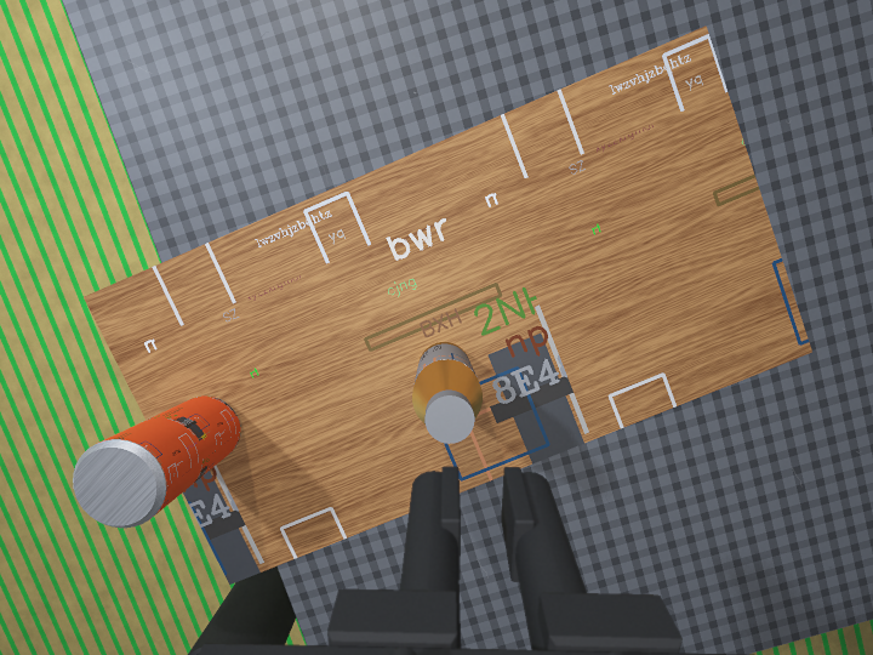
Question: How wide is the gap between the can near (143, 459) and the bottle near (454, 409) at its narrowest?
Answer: 183 mm

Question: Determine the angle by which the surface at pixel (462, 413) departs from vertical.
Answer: 90°

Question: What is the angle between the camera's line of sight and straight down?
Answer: 6°

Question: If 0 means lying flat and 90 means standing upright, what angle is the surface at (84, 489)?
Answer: 0°

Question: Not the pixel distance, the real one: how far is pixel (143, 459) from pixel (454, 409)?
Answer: 223 mm

